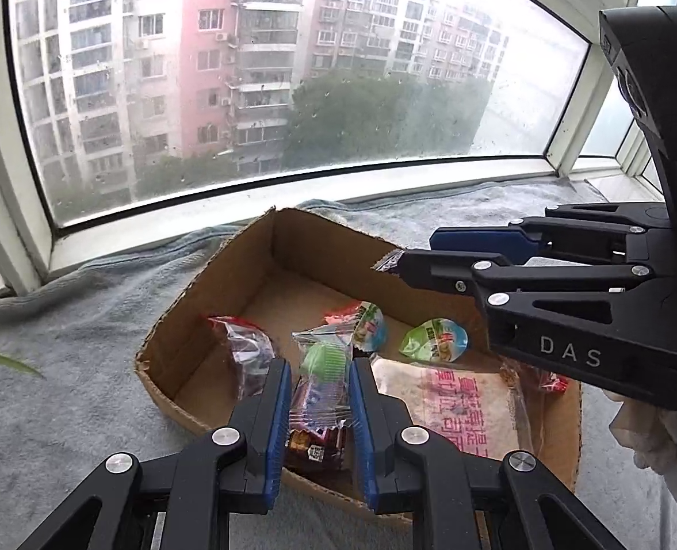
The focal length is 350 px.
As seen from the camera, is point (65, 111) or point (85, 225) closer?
point (65, 111)

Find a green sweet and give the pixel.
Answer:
(324, 367)

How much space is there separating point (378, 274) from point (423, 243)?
4.73 inches

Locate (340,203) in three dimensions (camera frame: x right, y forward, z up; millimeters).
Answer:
(3, 378, 77)

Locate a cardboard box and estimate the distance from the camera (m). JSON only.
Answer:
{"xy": [189, 316], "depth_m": 0.201}

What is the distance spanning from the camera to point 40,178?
0.702ft

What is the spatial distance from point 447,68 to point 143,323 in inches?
16.88

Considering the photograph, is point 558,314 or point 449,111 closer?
point 558,314

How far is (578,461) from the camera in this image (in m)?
0.16

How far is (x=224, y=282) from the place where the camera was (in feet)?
0.76

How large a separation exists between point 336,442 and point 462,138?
0.46m

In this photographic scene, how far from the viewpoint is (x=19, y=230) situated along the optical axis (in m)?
0.19

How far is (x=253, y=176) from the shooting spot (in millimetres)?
348

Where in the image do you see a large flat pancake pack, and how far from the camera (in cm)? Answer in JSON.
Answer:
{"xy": [454, 408], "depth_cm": 19.2}

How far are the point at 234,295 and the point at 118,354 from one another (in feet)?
0.33

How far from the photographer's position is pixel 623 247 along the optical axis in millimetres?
116

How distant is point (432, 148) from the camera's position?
458 mm

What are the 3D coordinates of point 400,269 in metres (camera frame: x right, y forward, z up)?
(0.030, 0.169, 0.003)

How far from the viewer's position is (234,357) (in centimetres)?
18.9

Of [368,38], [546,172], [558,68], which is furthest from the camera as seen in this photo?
[546,172]

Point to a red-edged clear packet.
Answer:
(241, 350)
